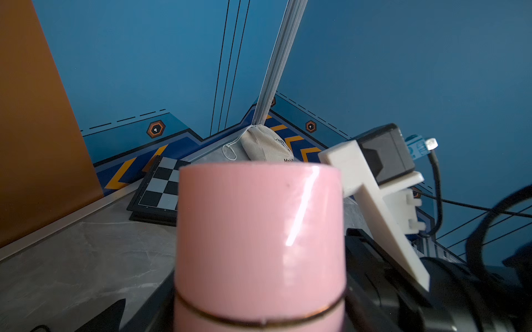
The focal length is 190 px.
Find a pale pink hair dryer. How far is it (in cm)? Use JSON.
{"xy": [261, 262], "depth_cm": 5.7}
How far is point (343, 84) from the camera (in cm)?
61.3
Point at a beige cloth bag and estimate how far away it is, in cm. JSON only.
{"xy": [265, 147], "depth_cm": 61.3}
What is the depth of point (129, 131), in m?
0.396
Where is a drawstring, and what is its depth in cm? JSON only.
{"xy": [226, 145], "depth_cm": 65.1}
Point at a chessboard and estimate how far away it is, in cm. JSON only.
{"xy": [152, 205], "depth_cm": 39.3}
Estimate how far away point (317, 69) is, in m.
0.641
